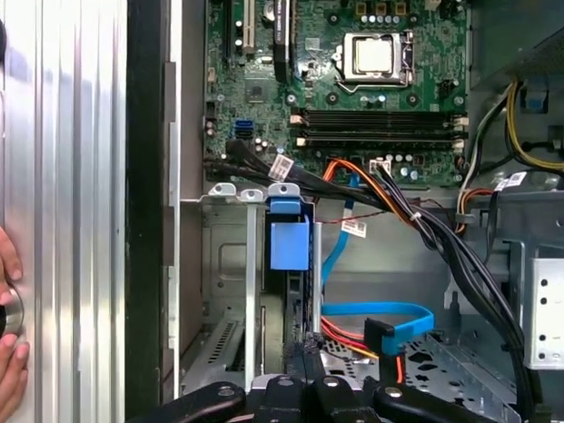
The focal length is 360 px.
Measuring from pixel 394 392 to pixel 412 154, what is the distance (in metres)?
0.264

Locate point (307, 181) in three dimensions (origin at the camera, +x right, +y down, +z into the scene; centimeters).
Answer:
(1.9, -2.3, 27.1)

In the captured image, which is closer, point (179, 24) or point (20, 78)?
point (179, 24)

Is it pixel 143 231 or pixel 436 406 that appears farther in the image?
pixel 143 231

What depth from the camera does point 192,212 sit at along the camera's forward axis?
12.47 inches

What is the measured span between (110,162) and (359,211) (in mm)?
250

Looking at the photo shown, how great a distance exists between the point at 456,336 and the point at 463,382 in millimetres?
93

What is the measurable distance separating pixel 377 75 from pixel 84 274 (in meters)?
0.347

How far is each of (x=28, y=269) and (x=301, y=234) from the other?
31.9cm

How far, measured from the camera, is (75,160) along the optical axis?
1.184 feet

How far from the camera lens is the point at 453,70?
1.105 feet

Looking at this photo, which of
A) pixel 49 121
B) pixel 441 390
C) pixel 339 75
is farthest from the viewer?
pixel 49 121

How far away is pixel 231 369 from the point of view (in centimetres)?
23.7

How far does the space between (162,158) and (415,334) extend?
15.6 cm

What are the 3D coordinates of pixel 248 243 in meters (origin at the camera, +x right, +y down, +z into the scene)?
(-0.019, 0.018, 0.202)

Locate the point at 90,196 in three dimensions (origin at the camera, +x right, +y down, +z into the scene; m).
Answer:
(-0.195, -0.015, 0.362)

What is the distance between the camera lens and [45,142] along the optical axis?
0.360 metres

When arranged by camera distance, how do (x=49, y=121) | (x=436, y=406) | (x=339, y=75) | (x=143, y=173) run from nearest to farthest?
(x=436, y=406) → (x=143, y=173) → (x=339, y=75) → (x=49, y=121)

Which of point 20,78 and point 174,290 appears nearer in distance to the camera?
point 174,290

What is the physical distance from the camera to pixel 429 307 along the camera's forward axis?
35.6 centimetres

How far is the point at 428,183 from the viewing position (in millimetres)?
340

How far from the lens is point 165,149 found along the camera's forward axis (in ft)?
0.608

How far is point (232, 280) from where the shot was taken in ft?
1.159
